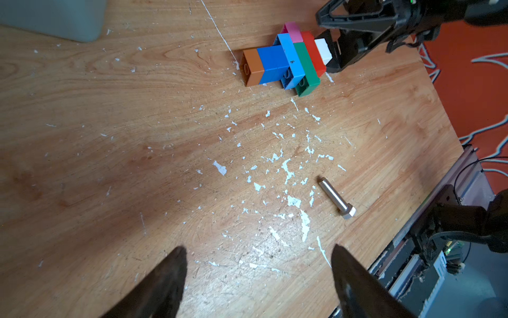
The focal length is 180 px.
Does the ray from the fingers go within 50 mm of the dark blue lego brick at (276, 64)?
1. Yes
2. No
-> 2
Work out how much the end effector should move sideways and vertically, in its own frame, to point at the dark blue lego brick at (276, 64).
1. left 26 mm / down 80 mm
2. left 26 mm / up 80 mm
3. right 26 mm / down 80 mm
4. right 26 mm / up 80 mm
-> 4
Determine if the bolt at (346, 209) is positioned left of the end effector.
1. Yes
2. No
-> 2
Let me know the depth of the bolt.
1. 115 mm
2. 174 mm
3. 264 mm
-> 3
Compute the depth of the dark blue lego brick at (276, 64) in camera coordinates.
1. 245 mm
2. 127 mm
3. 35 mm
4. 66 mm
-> 1
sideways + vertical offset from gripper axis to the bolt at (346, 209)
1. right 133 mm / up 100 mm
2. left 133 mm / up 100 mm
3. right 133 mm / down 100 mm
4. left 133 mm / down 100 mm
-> 3
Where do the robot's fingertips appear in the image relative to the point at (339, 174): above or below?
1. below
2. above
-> 1
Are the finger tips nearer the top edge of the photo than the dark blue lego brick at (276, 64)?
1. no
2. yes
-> 1
